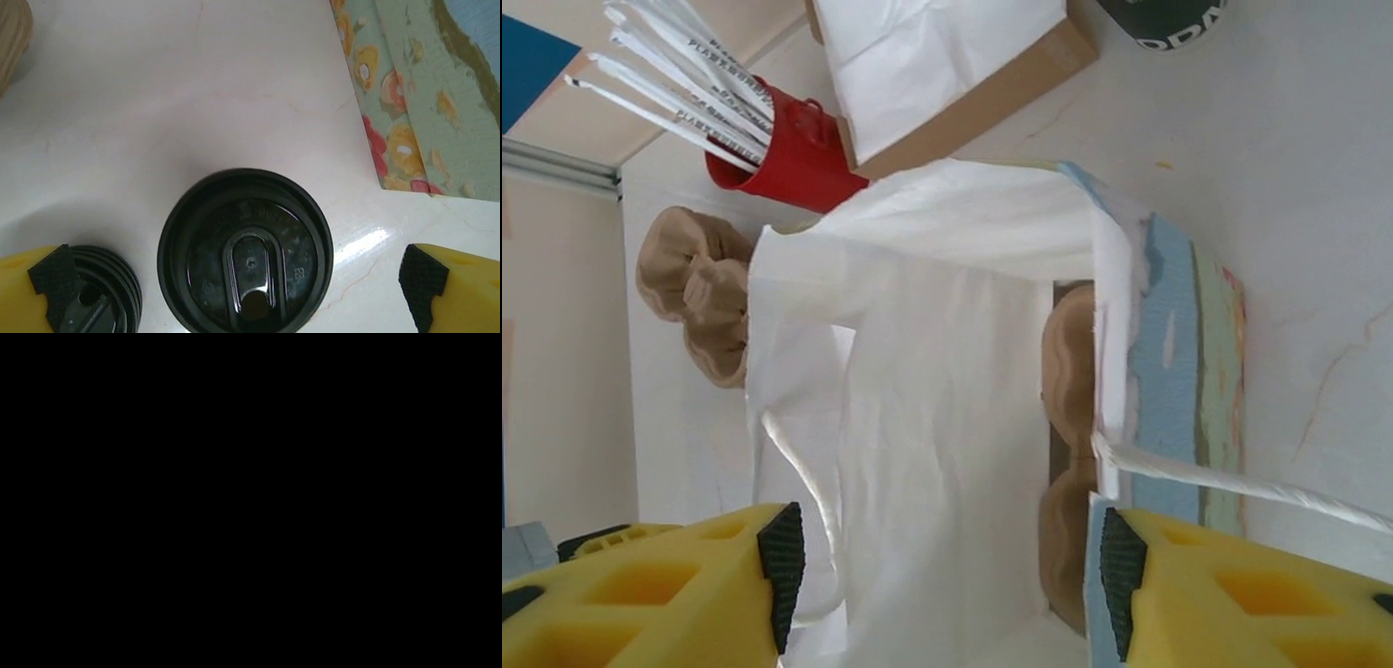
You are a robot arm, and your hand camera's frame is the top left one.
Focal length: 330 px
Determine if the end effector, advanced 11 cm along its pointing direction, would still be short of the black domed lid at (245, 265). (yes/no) No.
